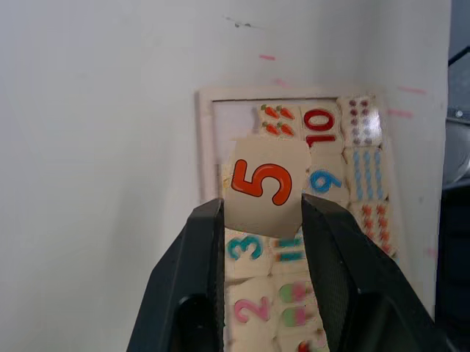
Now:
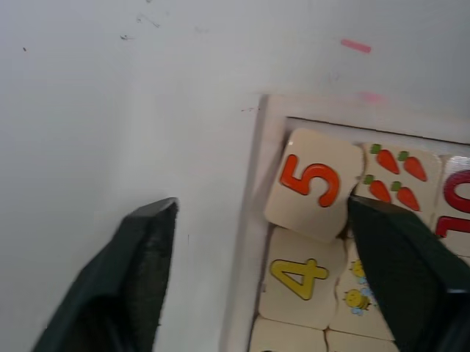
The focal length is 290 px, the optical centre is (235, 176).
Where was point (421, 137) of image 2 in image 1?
[286, 98]
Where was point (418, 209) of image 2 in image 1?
[294, 134]
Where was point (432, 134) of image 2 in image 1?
[290, 95]
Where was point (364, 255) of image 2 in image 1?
on the gripper
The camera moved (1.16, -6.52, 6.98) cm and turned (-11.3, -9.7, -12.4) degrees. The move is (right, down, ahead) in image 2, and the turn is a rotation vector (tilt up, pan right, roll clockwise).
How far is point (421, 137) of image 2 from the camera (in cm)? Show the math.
Same point in image 1: (286, 98)
Lens distortion: small
Without the rotation = (286, 98) rotated by (11.3, 9.7, 12.4) degrees = (369, 47)
Shift in y = 47 - 137 = -90 px
Pixels from centre = 47 - 176 = -129 px
Depth = (focal length * move down - pixels from centre * move ahead) / shift = (290 * (-6.52) - (-129) * 6.98) / (-90) = (-1890.8 - (-900.42)) / (-90) = -990.38 / (-90) = 11.0 cm
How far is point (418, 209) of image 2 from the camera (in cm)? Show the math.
Same point in image 1: (294, 134)
Lens distortion: small
Without the rotation = (294, 134) rotated by (11.3, 9.7, 12.4) degrees = (367, 90)
Shift in y = 90 - 209 = -119 px
Pixels from centre = 90 - 176 = -86 px
Depth = (focal length * move down - pixels from centre * move ahead) / shift = (290 * (-6.52) - (-86) * 6.98) / (-119) = (-1890.8 - (-600.28)) / (-119) = -1290.52 / (-119) = 10.8 cm
